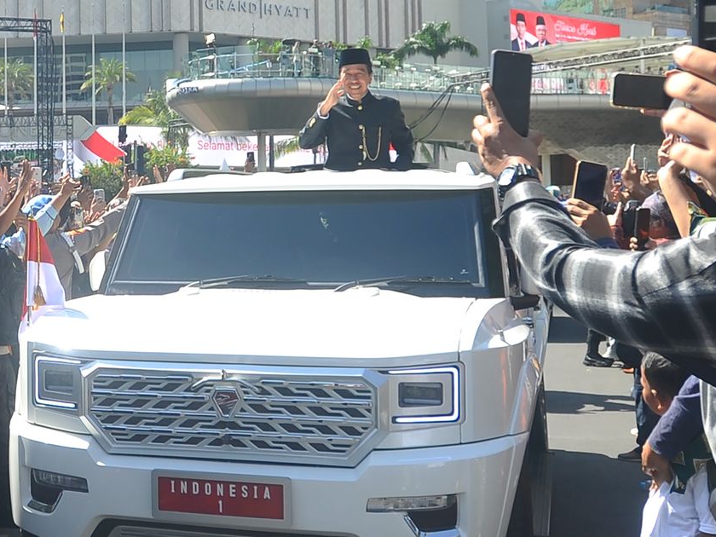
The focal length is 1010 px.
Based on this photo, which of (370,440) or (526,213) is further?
(370,440)

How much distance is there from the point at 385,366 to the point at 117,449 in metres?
1.19

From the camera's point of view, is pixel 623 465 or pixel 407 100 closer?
pixel 623 465

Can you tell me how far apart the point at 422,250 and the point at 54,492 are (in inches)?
83.3

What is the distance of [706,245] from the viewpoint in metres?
1.55

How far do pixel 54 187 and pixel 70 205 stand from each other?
15.0 ft

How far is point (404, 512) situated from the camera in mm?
3942

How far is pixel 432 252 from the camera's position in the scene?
5.15 metres

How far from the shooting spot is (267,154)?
51653mm

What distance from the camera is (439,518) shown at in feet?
13.1

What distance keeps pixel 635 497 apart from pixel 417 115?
36078 mm

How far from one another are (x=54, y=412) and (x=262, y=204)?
1.63 metres

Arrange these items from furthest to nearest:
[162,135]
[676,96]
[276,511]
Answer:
[162,135]
[276,511]
[676,96]

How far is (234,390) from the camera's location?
4.10m

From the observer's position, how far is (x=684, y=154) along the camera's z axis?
1.37 meters

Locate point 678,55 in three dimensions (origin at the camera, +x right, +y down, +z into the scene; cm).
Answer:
(43, -28, 137)

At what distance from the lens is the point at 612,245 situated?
2.21 meters

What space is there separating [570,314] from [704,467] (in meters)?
2.68

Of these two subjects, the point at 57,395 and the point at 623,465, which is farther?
the point at 623,465

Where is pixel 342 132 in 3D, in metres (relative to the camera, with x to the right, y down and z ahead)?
(-0.11, -0.98, 7.34)

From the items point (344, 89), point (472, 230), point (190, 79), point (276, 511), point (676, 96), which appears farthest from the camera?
point (190, 79)

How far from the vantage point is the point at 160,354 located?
4193 mm

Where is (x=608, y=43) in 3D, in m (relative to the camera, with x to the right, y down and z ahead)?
(13.31, -11.97, 54.77)
